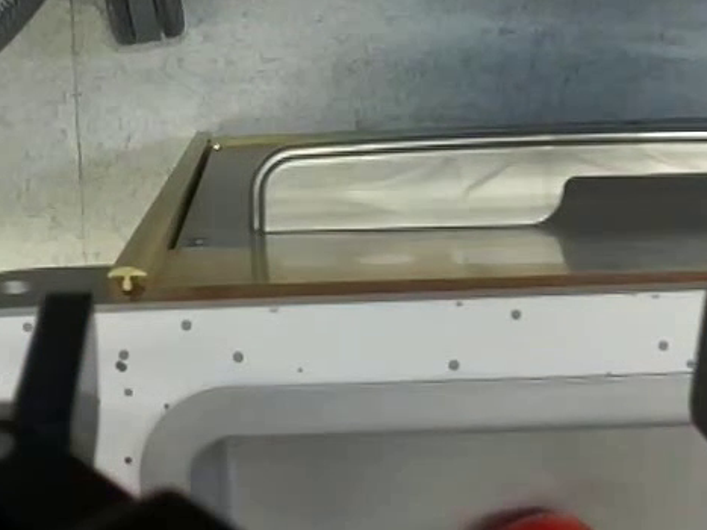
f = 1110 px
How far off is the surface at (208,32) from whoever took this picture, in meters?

approx. 0.84 meters

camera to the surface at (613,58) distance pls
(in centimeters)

approx. 86 centimeters

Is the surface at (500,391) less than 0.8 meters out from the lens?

yes

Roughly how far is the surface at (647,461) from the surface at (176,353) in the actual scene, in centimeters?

approx. 17 centimeters

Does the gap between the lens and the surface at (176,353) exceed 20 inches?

no

